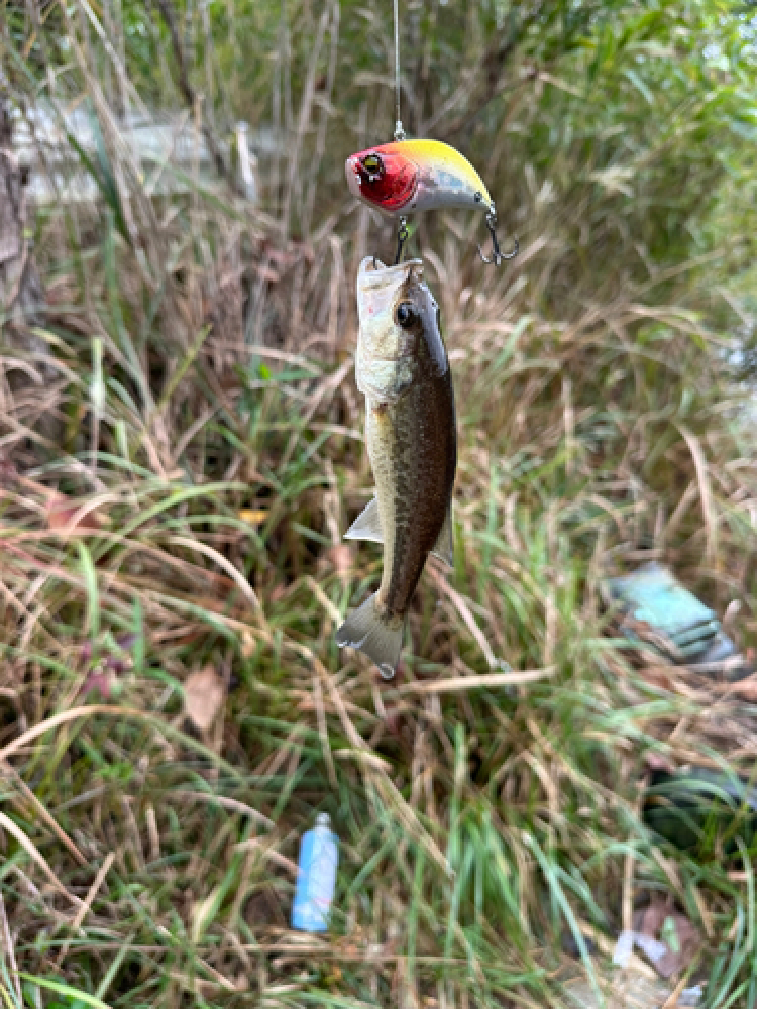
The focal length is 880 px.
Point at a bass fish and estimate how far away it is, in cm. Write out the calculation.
Pixel: (402, 446)
Opposite edges: (390, 677), (410, 261)
Apparent size = sqrt((410 - 390)**2 + (677 - 261)**2) = 416 px
Real size ~ 15.3 cm
Distance from the camera = focal length * real size / apparent size = 880 * 15.3 / 416 = 32.4 cm
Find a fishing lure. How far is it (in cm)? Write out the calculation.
Pixel: (420, 184)
Opposite edges: (348, 158), (517, 245)
Apparent size = sqrt((517 - 348)**2 + (245 - 158)**2) = 190 px
Real size ~ 6.2 cm
Distance from the camera = focal length * real size / apparent size = 880 * 6.2 / 190 = 28.7 cm
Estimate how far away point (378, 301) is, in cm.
32.0
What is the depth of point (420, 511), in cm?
33.4
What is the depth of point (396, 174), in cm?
28.0
